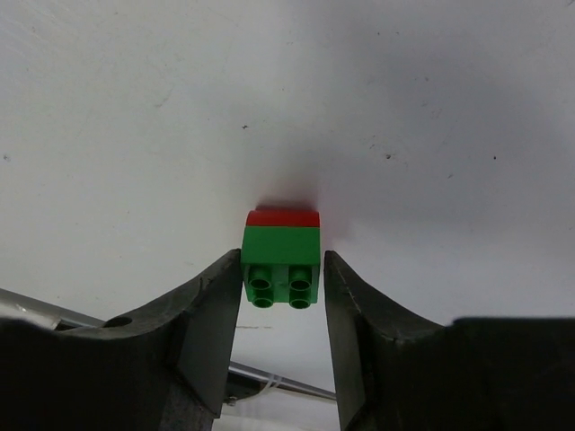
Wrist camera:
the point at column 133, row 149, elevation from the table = 0.00 m
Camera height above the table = 0.11 m
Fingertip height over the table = 0.03 m
